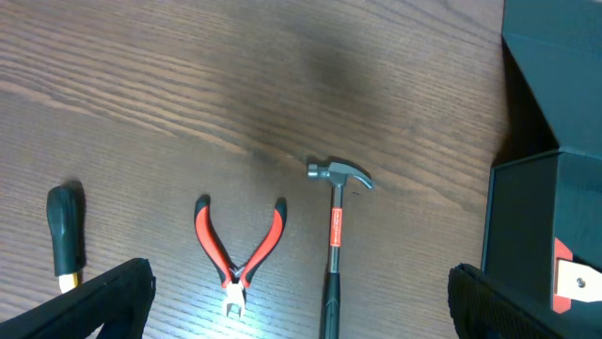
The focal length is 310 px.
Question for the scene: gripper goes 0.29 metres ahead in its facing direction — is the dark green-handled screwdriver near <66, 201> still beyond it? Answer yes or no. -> No.
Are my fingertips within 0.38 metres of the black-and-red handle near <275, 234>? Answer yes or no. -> Yes.
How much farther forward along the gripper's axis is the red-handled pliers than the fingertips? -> Looks like 0.135 metres.
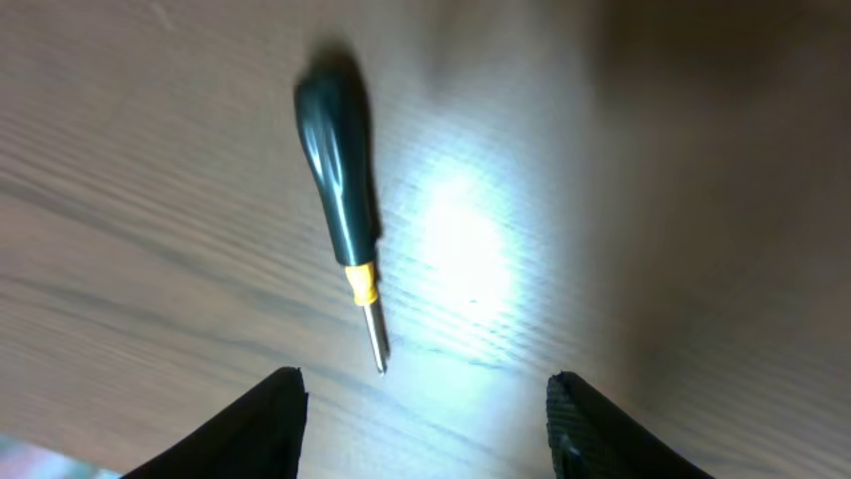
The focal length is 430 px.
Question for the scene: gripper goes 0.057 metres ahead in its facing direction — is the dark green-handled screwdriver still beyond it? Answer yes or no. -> Yes.
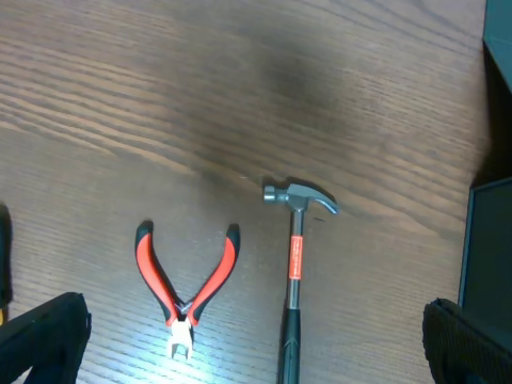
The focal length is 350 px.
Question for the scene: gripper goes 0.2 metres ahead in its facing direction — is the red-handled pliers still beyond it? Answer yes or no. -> No.
